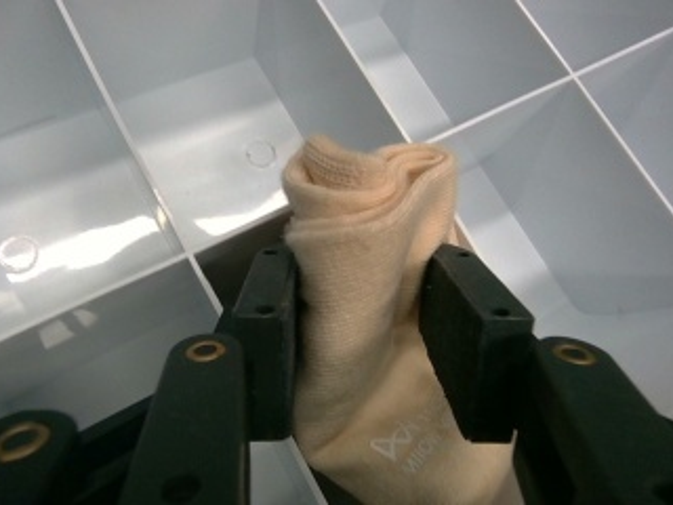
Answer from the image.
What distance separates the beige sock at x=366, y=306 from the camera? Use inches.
3.2 inches.
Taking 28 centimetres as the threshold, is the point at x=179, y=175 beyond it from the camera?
Nope.
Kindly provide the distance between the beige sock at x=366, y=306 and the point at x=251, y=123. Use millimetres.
112 millimetres.
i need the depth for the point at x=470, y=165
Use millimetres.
177 millimetres.
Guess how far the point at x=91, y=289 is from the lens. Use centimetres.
14.0 centimetres.
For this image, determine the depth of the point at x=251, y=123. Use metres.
0.170 metres.
